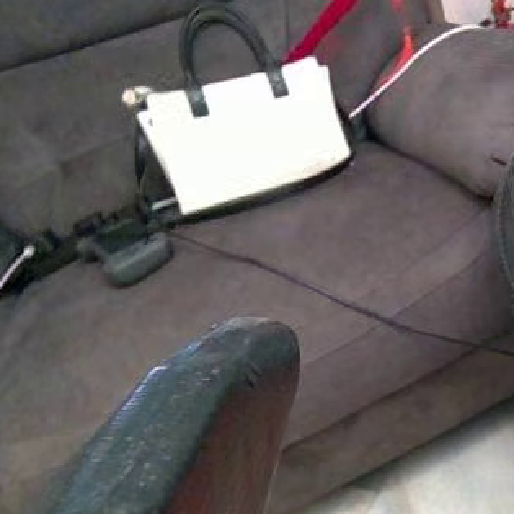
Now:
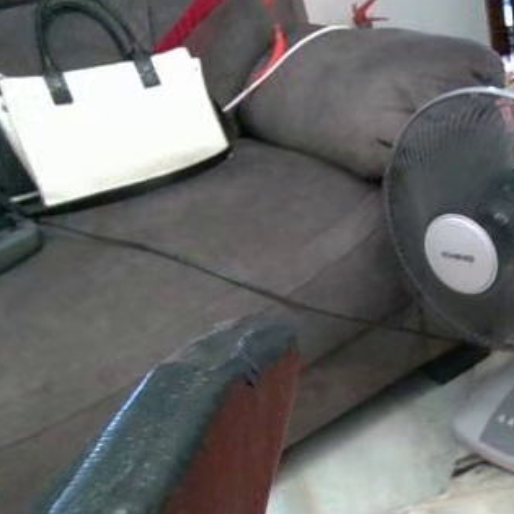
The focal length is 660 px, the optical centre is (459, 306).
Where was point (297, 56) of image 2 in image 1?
[422, 61]
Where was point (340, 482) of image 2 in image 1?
[440, 499]
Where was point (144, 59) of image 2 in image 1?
[275, 70]
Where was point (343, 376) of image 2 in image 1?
[448, 395]
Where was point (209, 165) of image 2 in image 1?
[330, 174]
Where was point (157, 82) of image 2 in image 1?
[286, 92]
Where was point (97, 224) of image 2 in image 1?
[219, 236]
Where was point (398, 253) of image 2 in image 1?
[508, 276]
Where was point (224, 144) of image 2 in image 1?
[346, 152]
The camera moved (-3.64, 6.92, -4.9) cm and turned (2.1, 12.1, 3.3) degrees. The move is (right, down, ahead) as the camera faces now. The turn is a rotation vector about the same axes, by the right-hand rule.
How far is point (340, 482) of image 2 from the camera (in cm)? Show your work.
Same point in image 1: (440, 499)
Lens distortion: small
Corrected for the turn = (440, 499) rotated by (-2.1, -12.1, -3.3) degrees = (309, 536)
Disparity in y = 536 − 482 = 54 px
Pixels from centre = 536 − 306 = 230 px
Depth = (focal length × move down − pixels from centre × move ahead) / disparity = (660 × 6.92 − 230 × (-4.9)) / 54 = (4567.2 − (-1127)) / 54 = 5694.2 / 54 = 105.4 cm
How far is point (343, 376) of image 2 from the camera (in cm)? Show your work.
Same point in image 1: (448, 395)
Lens distortion: small
Corrected for the turn = (448, 395) rotated by (-2.1, -12.1, -3.3) degrees = (312, 427)
Disparity in y = 427 − 376 = 51 px
Pixels from centre = 427 − 306 = 121 px
Depth = (focal length × move down − pixels from centre × move ahead) / disparity = (660 × 6.92 − 121 × (-4.9)) / 51 = (4567.2 − (-592.9)) / 51 = 5160.1 / 51 = 101.2 cm
